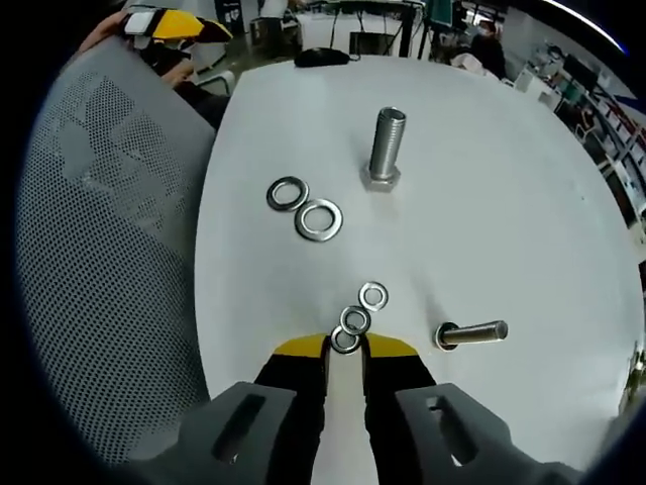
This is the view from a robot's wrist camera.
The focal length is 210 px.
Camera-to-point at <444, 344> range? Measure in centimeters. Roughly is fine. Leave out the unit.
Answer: 11
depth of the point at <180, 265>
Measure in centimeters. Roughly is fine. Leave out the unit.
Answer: 16
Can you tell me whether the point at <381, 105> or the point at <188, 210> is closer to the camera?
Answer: point at <188, 210>
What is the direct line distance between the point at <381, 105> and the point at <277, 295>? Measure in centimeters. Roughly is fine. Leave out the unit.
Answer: 26
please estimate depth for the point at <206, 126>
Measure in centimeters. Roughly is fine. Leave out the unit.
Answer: 22
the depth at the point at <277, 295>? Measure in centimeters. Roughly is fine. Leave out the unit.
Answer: 14
